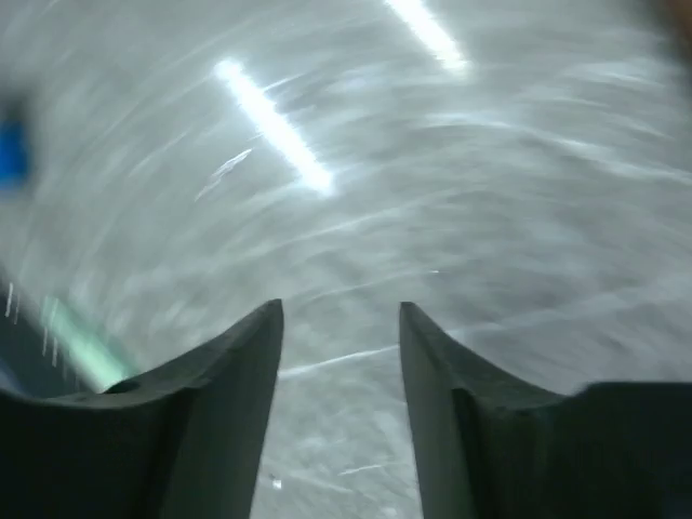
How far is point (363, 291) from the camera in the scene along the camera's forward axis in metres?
0.241

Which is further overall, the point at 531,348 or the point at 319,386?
the point at 319,386

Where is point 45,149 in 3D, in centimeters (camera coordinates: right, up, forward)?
(-20.2, 7.1, 27.6)

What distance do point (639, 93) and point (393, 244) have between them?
0.131 meters

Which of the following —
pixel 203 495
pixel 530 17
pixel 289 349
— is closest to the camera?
pixel 203 495

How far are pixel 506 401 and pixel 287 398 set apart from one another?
23.0 centimetres

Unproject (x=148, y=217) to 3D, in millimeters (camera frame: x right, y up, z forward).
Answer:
(-130, 25, 268)

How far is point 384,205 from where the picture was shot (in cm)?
22.6

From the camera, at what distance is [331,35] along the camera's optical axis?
211 millimetres

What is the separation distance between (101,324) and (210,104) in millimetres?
180

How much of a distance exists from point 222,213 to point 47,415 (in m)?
0.220

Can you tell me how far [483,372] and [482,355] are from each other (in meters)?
0.157

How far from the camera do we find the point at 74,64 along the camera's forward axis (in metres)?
0.254

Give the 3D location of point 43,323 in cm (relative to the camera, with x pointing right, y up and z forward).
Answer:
(-23.4, -5.0, 31.7)

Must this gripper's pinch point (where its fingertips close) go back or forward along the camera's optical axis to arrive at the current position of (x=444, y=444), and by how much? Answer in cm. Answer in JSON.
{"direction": "back", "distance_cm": 7.7}

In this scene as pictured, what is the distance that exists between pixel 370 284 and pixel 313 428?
108 mm

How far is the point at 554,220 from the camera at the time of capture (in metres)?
0.205

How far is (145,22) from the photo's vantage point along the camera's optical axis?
0.772 ft

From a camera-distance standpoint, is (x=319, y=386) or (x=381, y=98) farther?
(x=319, y=386)

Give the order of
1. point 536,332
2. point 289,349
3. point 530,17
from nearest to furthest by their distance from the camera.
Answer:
point 530,17 → point 536,332 → point 289,349

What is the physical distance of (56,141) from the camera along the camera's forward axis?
0.272 m

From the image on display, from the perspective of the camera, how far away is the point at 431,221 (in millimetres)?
221

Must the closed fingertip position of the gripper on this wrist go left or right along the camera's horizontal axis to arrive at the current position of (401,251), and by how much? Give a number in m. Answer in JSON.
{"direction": "right", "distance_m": 0.031}

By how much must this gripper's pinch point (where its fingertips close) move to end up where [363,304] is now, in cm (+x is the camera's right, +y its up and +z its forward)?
(1.1, -0.8, 9.4)

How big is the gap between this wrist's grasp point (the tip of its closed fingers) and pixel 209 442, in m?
0.076

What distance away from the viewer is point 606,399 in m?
0.033
